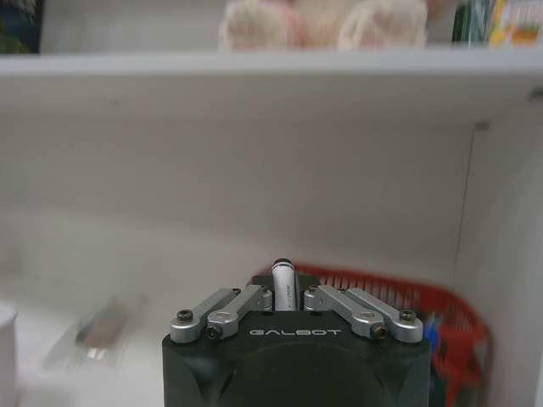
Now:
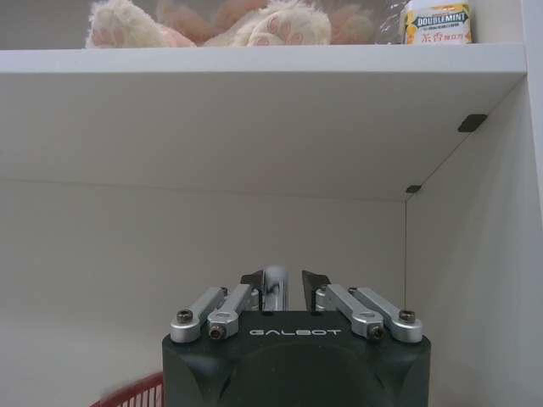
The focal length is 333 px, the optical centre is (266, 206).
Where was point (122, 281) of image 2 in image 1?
[232, 199]
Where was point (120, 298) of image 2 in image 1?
[232, 211]
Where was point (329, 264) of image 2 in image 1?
[399, 185]
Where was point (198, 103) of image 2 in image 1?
[316, 84]
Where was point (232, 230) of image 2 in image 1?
[317, 158]
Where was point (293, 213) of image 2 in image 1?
[369, 143]
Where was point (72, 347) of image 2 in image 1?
[201, 245]
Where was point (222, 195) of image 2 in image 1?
[308, 128]
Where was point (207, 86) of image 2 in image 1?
[327, 78]
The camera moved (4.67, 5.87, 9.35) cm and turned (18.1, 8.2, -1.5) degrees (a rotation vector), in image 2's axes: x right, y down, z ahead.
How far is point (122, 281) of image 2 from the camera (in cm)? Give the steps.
Same point in image 1: (232, 199)
Lens distortion: small
Corrected for the turn = (232, 199) rotated by (-18.1, -8.2, 1.5) degrees = (178, 307)
Disparity in x = 178 − 122 = 56 px
Pixels from centre = 178 − 266 = -88 px
Depth = (focal length × move right − pixels from centre × move ahead) ÷ disparity = (333 × 4.67 − (-88) × 9.35) ÷ 56 = (1555.11 − (-822.8)) ÷ 56 = 2377.91 ÷ 56 = 42.5 cm
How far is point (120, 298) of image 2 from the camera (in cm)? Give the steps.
Same point in image 1: (232, 211)
Lens distortion: small
Corrected for the turn = (232, 211) rotated by (-18.1, -8.2, 1.5) degrees = (177, 321)
Disparity in x = 177 − 120 = 57 px
Pixels from centre = 177 − 266 = -89 px
Depth = (focal length × move right − pixels from centre × move ahead) ÷ disparity = (333 × 4.67 − (-89) × 9.35) ÷ 57 = (1555.11 − (-832.15)) ÷ 57 = 2387.26 ÷ 57 = 41.9 cm
